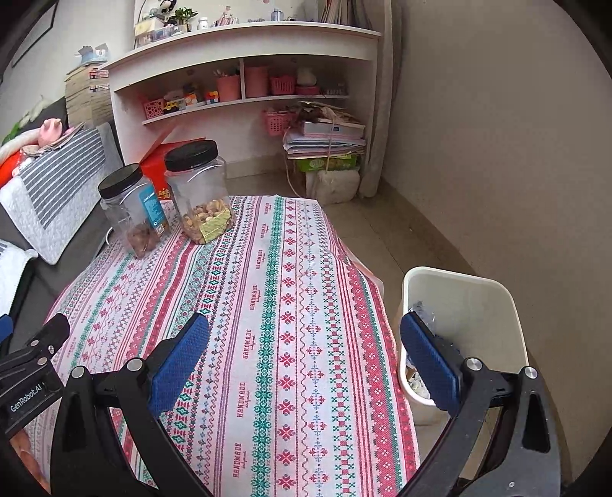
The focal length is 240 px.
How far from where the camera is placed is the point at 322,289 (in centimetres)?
32.6

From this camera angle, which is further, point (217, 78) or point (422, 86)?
point (217, 78)

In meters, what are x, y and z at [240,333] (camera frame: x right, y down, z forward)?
(-0.081, 0.105, 0.273)

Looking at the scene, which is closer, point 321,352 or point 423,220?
point 321,352

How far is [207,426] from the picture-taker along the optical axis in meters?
0.180

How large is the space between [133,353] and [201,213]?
0.824 ft

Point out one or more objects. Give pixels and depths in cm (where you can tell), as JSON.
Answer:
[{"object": "white bin", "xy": [501, 294], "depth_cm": 30.6}, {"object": "trash", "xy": [422, 312]}]

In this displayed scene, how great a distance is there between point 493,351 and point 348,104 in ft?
3.547

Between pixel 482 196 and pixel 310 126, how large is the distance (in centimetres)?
64.4

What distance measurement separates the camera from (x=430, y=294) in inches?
14.43

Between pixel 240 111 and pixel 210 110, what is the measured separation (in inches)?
6.12

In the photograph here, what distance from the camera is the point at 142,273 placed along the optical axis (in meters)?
0.341

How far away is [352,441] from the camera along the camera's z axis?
0.569 feet

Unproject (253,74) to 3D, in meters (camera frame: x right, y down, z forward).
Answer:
(-0.227, -0.755, 0.793)

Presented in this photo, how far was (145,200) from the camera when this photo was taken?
1.120 ft

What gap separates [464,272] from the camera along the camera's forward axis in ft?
2.025

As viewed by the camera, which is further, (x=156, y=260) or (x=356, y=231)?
(x=356, y=231)

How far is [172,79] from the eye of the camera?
2.511ft
